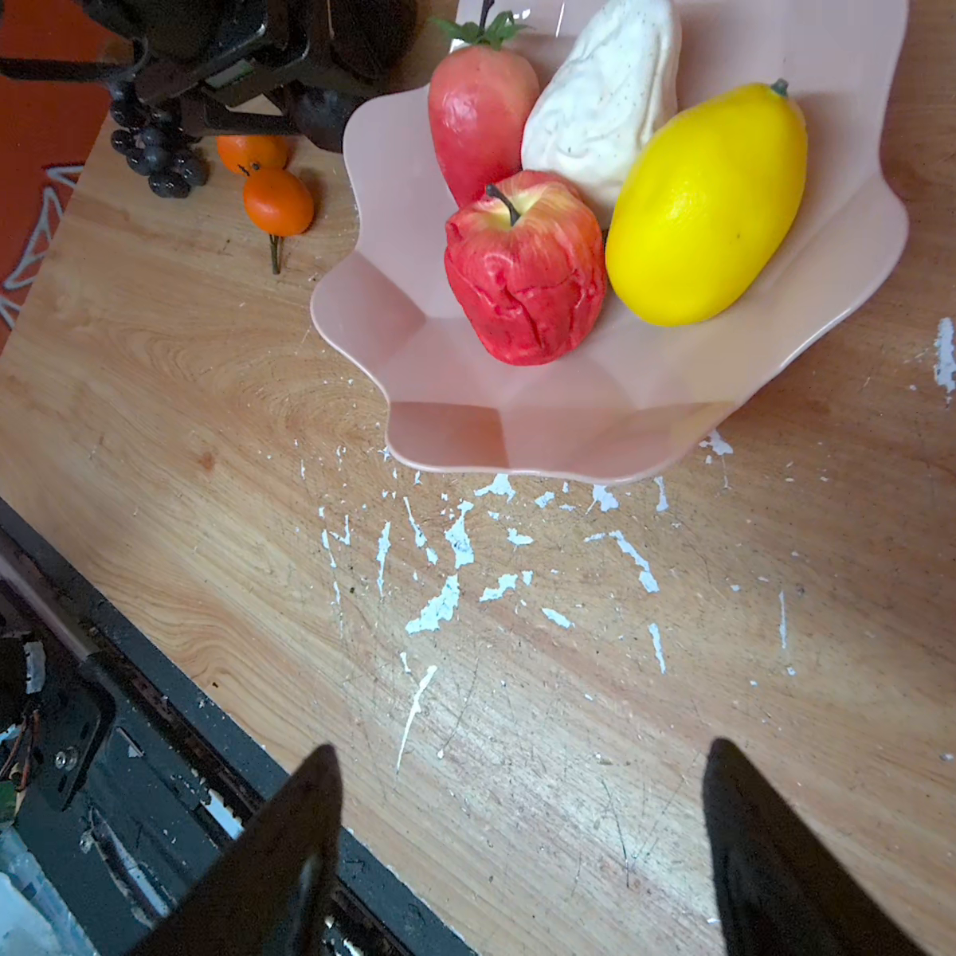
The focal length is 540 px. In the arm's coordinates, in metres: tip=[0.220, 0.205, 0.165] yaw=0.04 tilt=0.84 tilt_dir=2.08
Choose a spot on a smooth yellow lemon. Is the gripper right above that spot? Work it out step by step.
Smooth yellow lemon: pixel (709, 201)
Where the gripper would land: (679, 675)
Offset right in the picture ≈ 0.036 m
Offset up in the picture ≈ 0.150 m
Picture right, in the arm's axes = (cos(yaw), sin(yaw)) = (cos(0.04), sin(0.04)) = (0.999, 0.040)
Picture up, in the arm's axes = (-sin(yaw), cos(yaw)) = (-0.040, 0.999)
Move = offset right · picture right + offset up · picture up = 0.036 · (0.999, 0.040) + 0.150 · (-0.040, 0.999) = (0.030, 0.151) m
New position = tip + move = (0.220, 0.205) + (0.030, 0.151) = (0.250, 0.356) m
Distance to move = √(0.030² + 0.151²) = 0.154 m
Lined up (within 0.02 m)? 0.154 ≥ 0.02, so no
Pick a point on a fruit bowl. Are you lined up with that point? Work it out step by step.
Fruit bowl: pixel (597, 416)
Where the gripper would land: (679, 675)
Offset right in the picture ≈ -0.021 m
Offset up in the picture ≈ 0.102 m
Picture right, in the arm's axes = (cos(yaw), sin(yaw)) = (cos(0.04), sin(0.04)) = (0.999, 0.040)
Picture up, in the arm's axes = (-sin(yaw), cos(yaw)) = (-0.040, 0.999)
Move = offset right · picture right + offset up · picture up = -0.021 · (0.999, 0.040) + 0.102 · (-0.040, 0.999) = (-0.025, 0.101) m
New position = tip + move = (0.220, 0.205) + (-0.025, 0.101) = (0.195, 0.306) m
Distance to move = √((-0.025)² + 0.101²) = 0.104 m
Lined up (within 0.02 m)? 0.104 ≥ 0.02, so no
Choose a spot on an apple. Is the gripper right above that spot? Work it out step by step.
Apple: pixel (523, 240)
Where the gripper would land: (679, 675)
Offset right in the picture ≈ -0.035 m
Offset up in the picture ≈ 0.159 m
Picture right, in the arm's axes = (cos(yaw), sin(yaw)) = (cos(0.04), sin(0.04)) = (0.999, 0.040)
Picture up, in the arm's axes = (-sin(yaw), cos(yaw)) = (-0.040, 0.999)
Move = offset right · picture right + offset up · picture up = -0.035 · (0.999, 0.040) + 0.159 · (-0.040, 0.999) = (-0.041, 0.157) m
New position = tip + move = (0.220, 0.205) + (-0.041, 0.157) = (0.179, 0.362) m
Distance to move = √((-0.041)² + 0.157²) = 0.162 m
Lined up (within 0.02 m)? 0.162 ≥ 0.02, so no
